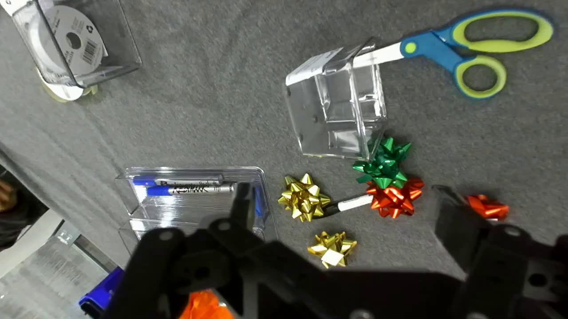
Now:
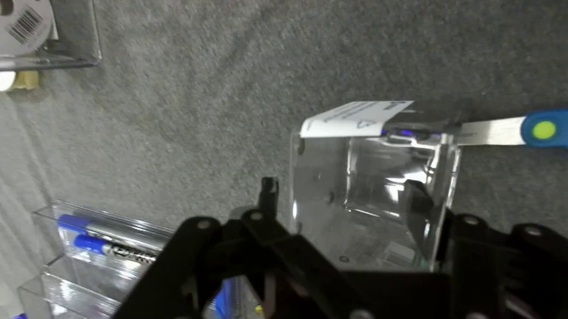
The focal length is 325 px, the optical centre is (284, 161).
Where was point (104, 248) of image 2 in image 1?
[169, 190]
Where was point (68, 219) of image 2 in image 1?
[139, 178]
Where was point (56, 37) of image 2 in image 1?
[106, 54]
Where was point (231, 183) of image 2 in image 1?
[246, 125]
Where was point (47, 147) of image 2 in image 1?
[112, 132]
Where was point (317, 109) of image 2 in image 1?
[289, 65]
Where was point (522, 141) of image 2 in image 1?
[402, 56]
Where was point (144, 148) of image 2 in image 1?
[183, 116]
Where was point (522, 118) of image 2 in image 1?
[399, 43]
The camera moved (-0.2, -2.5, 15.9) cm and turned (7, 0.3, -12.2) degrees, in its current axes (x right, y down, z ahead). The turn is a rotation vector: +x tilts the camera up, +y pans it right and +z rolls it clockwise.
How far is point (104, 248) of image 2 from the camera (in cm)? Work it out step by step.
In image 1: (169, 190)
Lens distortion: small
Corrected for the turn = (169, 190) rotated by (-7, -0.3, 12.2) degrees = (158, 205)
Shift in x = 158 − 104 = 54 px
Pixels from centre = 158 − 284 = -126 px
Depth = (focal length × move right − pixels from centre × move ahead) ÷ shift = (325 × (-0.2) − (-126) × 15.9) ÷ 54 = (-65 − (-2003.4)) ÷ 54 = 1938.4 ÷ 54 = 35.9 cm
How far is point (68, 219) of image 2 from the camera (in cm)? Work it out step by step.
In image 1: (139, 178)
Lens distortion: small
Corrected for the turn = (139, 178) rotated by (-7, -0.3, 12.2) degrees = (131, 186)
Shift in x = 131 − 68 = 63 px
Pixels from centre = 131 − 284 = -153 px
Depth = (focal length × move right − pixels from centre × move ahead) ÷ shift = (325 × (-0.2) − (-153) × 15.9) ÷ 63 = (-65 − (-2432.7)) ÷ 63 = 2367.7 ÷ 63 = 37.6 cm
